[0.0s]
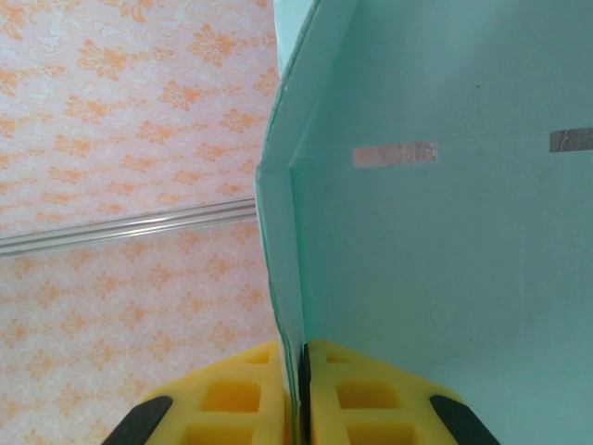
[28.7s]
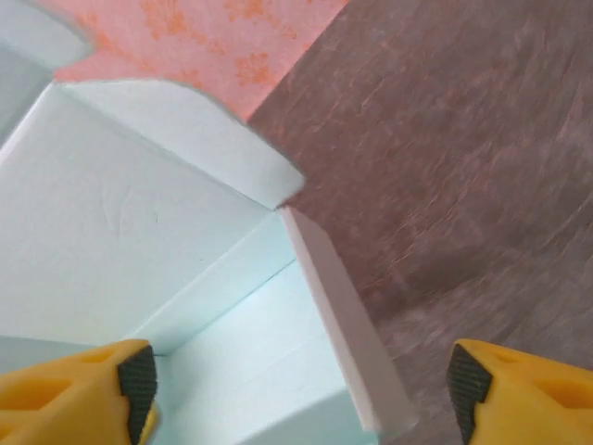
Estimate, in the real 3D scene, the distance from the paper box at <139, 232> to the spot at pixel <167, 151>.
4.5 centimeters
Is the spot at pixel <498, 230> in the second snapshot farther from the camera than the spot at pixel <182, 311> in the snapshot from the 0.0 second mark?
no
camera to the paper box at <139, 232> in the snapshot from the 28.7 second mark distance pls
16.1 centimeters
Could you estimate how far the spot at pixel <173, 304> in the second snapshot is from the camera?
20.6 centimeters
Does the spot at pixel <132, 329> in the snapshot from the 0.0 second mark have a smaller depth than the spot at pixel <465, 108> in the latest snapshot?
no
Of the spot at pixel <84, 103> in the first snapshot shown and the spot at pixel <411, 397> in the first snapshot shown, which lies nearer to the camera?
the spot at pixel <411, 397> in the first snapshot shown
